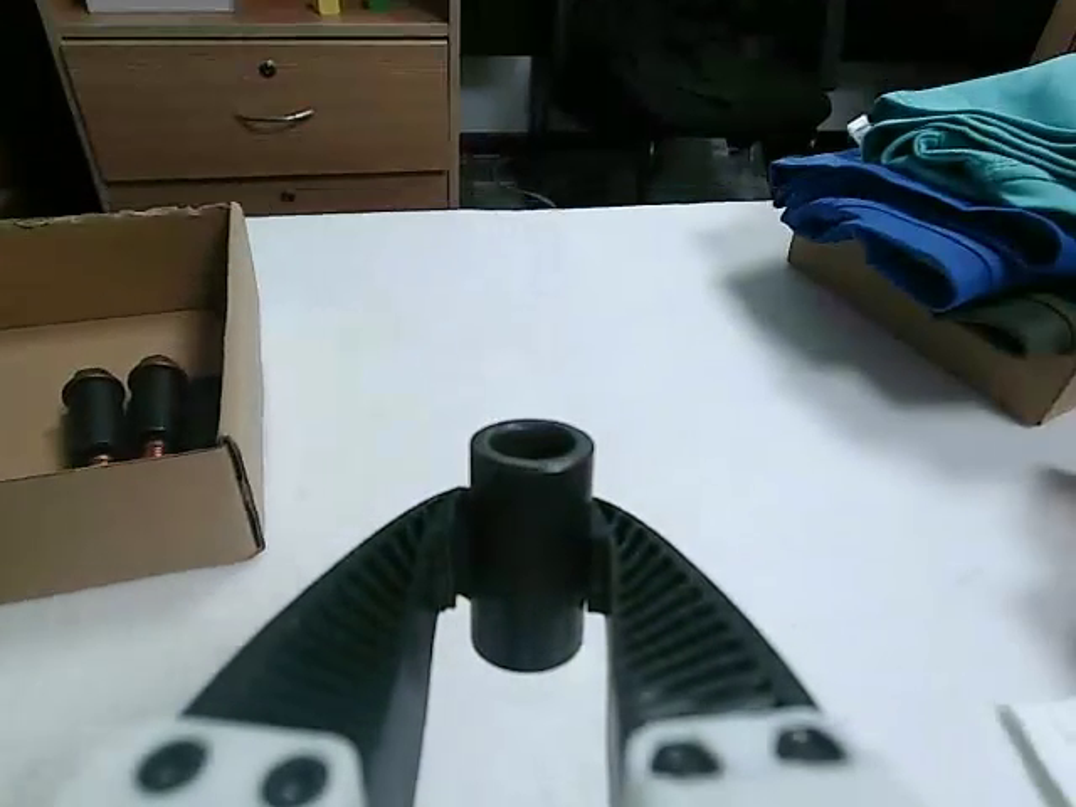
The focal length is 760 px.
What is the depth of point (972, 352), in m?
0.319
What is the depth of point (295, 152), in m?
0.999
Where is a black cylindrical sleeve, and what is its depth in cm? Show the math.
Position in the image: (532, 471)
Opposite edges: (469, 542), (587, 547)
Span in pixels = sqrt((587 - 469)^2 + (547 - 542)^2) = 118 px
Real span: about 1.9 cm
Distance = focal length * real span / span in pixels = 760 * 1.9 / 118 = 12.2 cm
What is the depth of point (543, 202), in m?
1.603
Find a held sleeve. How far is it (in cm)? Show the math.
Position in the image: (528, 555)
Opposite edges: (471, 546), (597, 546)
Span in pixels = 597 - 471 = 126 px
Real span: about 2.1 cm
Distance = focal length * real span / span in pixels = 760 * 2.1 / 126 = 12.7 cm
